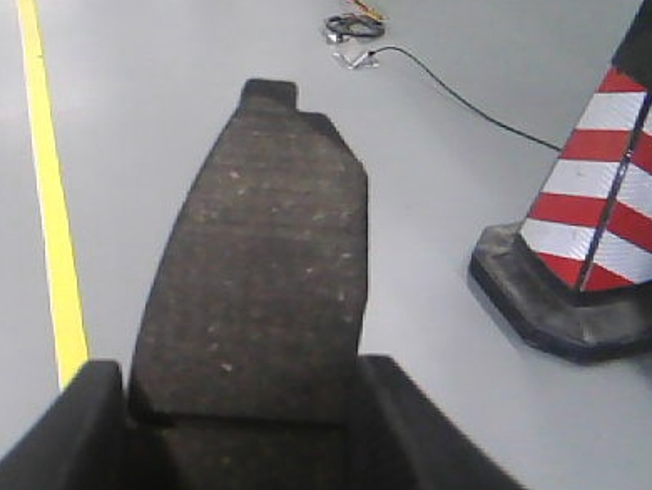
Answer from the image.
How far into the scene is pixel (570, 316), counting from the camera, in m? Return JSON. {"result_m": 1.6}
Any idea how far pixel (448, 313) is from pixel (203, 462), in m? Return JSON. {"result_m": 1.6}
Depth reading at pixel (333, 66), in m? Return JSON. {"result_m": 2.5}
